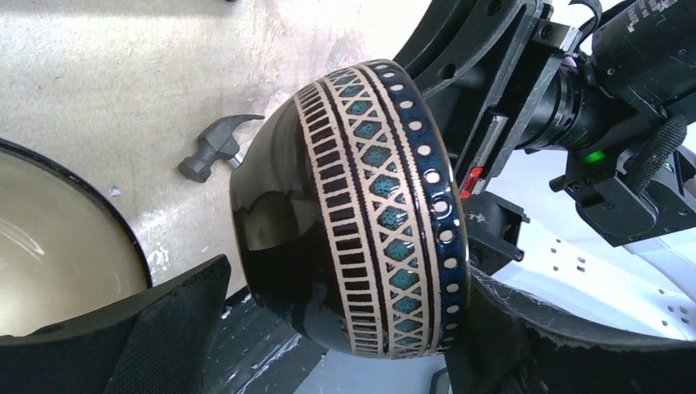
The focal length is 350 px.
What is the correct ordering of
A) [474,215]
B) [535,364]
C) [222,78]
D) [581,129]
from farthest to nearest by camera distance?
[474,215]
[222,78]
[581,129]
[535,364]

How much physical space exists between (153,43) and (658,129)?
28.2 cm

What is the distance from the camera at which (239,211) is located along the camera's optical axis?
0.376ft

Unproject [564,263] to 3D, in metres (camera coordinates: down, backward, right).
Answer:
(0.062, -0.343, 0.207)

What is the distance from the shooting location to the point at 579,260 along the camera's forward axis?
1.150ft

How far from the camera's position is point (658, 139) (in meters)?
0.194

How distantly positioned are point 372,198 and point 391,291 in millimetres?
25

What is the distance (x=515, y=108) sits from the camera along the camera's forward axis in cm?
17.0

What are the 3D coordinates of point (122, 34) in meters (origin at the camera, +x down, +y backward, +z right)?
(-0.085, -0.179, -0.118)

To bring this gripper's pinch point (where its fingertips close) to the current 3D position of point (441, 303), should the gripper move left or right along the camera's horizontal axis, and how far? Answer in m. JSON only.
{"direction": "right", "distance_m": 0.031}

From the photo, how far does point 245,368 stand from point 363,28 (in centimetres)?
34.1

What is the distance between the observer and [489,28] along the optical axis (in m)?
0.151

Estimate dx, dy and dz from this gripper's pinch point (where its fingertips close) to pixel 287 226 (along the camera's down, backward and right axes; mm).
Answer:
(-17, 48, -11)

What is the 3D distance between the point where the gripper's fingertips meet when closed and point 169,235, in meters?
0.119

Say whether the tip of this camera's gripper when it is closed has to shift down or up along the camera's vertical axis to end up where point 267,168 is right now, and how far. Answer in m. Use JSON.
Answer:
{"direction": "up", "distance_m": 0.035}

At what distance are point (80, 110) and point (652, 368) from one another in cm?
21.8

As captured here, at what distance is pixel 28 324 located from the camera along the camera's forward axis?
0.511ft

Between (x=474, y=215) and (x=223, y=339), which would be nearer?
(x=223, y=339)

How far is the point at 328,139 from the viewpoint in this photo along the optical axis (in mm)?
93

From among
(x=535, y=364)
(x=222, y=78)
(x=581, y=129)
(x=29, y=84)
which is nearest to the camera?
(x=535, y=364)

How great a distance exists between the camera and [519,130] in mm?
175

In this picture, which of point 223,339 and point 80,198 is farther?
point 223,339

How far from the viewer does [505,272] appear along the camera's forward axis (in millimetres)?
341

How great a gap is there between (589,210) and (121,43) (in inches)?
11.62

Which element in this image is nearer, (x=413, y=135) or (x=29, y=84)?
(x=413, y=135)

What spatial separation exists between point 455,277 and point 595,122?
16.9cm

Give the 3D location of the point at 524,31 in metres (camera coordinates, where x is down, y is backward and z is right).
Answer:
(-0.075, -0.154, 0.076)
